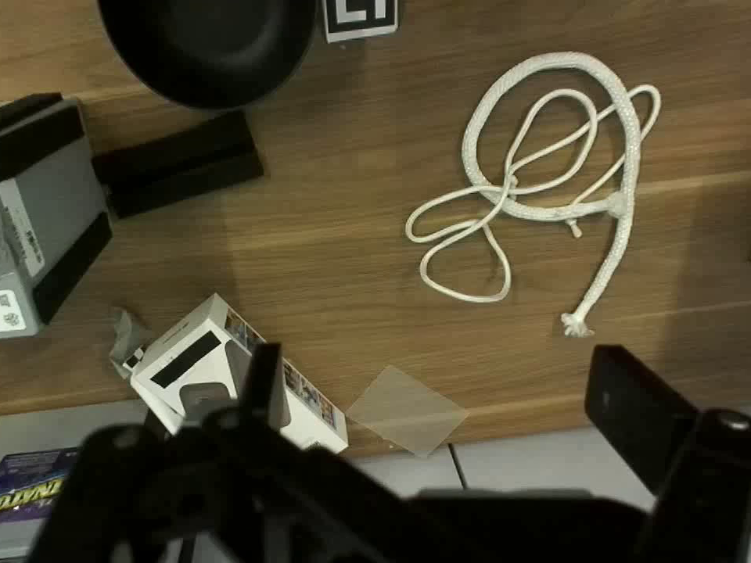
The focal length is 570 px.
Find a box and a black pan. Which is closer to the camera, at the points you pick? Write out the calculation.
Box: at (189, 374), depth: about 62.2 cm
Black pan: at (213, 51), depth: about 52.4 cm
Depths: 52.4 < 62.2
Closer to the camera: black pan
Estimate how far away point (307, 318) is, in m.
0.666
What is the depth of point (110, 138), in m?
0.564
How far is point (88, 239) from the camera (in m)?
0.531
